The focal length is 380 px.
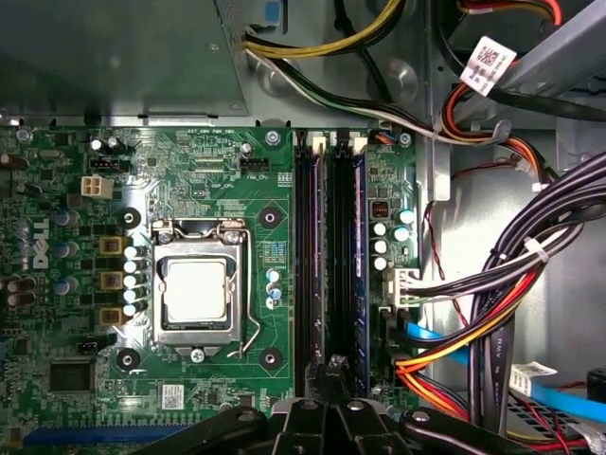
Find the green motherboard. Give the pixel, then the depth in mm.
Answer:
(198, 171), 204 mm

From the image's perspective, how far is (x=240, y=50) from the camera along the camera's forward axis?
16.9 cm

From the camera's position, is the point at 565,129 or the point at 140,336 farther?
the point at 140,336

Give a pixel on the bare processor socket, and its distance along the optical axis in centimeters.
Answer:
[198, 289], 19.6 centimeters

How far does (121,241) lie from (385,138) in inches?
5.85

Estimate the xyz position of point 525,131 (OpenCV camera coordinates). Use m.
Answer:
(0.135, -0.061, 0.223)

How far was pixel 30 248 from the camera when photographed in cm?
19.8

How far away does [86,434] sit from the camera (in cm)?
19.2

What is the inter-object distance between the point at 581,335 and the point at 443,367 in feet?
0.297

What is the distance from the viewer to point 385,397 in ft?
0.635

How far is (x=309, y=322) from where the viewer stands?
7.91 inches

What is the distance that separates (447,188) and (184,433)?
0.181 metres

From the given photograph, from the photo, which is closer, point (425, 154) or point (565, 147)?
point (565, 147)

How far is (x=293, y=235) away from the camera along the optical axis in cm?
20.3

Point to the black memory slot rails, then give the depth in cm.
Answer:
[305,265], 20.1 cm

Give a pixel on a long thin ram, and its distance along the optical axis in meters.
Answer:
[360,265], 0.188 meters

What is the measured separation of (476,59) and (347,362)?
5.85 inches

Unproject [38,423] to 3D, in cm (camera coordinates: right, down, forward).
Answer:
(-13.8, 10.0, 19.5)

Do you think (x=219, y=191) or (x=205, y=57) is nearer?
(x=205, y=57)

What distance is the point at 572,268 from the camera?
22.9cm

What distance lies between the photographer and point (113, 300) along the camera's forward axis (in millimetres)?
197
